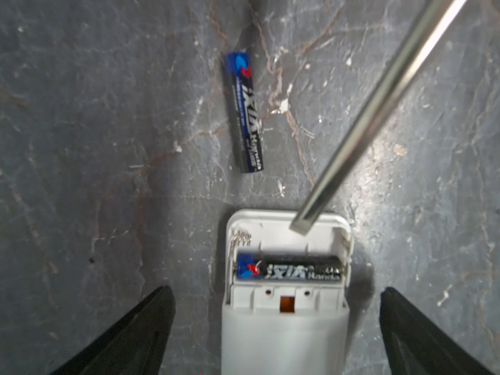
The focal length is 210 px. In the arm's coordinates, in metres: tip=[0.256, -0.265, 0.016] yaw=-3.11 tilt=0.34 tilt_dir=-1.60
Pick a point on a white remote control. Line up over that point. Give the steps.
White remote control: at (282, 341)
Spot straight below the gripper: (272, 302)
Error right in the image ≈ 0.004 m
Error up in the image ≈ -0.010 m
Image right, in the arm's axes = (cos(yaw), sin(yaw)) = (cos(-3.11), sin(-3.11)) = (-1.000, -0.032)
Image up, in the arm's axes = (-sin(yaw), cos(yaw)) = (0.032, -1.000)
Move = error right × image right + error up × image up = 0.004 × (-1.000, -0.032) + (-0.010) × (0.032, -1.000) = (-0.004, 0.010) m
Target = tip + move = (0.256, -0.265) + (-0.004, 0.010) = (0.252, -0.255) m
Length of the move = √((-0.004)² + 0.010²) = 0.011 m
Lined up before moving (within 0.02 m)? 0.011 < 0.02, so yes
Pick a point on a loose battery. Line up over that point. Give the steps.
Loose battery: at (244, 114)
Spot straight below the gripper: (272, 302)
Error right in the image ≈ -0.011 m
Error up in the image ≈ 0.075 m
Image right, in the arm's axes = (cos(yaw), sin(yaw)) = (cos(-3.11), sin(-3.11)) = (-1.000, -0.032)
Image up, in the arm's axes = (-sin(yaw), cos(yaw)) = (0.032, -1.000)
Move = error right × image right + error up × image up = -0.011 × (-1.000, -0.032) + 0.075 × (0.032, -1.000) = (0.013, -0.075) m
Target = tip + move = (0.256, -0.265) + (0.013, -0.075) = (0.269, -0.340) m
Length of the move = √(0.013² + (-0.075)²) = 0.076 m
Lined up before moving (within 0.02 m)? 0.076 ≥ 0.02, so no
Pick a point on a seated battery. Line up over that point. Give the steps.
Seated battery: at (291, 269)
Spot straight below the gripper: (272, 302)
Error right in the image ≈ 0.008 m
Error up in the image ≈ 0.019 m
Image right, in the arm's axes = (cos(yaw), sin(yaw)) = (cos(-3.11), sin(-3.11)) = (-1.000, -0.032)
Image up, in the arm's axes = (-sin(yaw), cos(yaw)) = (0.032, -1.000)
Move = error right × image right + error up × image up = 0.008 × (-1.000, -0.032) + 0.019 × (0.032, -1.000) = (-0.007, -0.019) m
Target = tip + move = (0.256, -0.265) + (-0.007, -0.019) = (0.249, -0.284) m
Length of the move = √((-0.007)² + (-0.019)²) = 0.02025 m
Lined up before moving (within 0.02 m)? 0.02025 ≥ 0.02, so no
